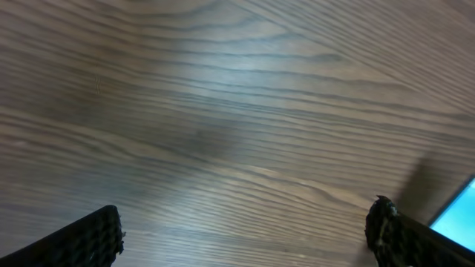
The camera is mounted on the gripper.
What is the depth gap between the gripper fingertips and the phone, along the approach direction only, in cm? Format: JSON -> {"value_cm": 14.9}
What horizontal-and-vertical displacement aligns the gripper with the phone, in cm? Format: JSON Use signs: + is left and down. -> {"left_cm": -27.0, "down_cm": 16.0}
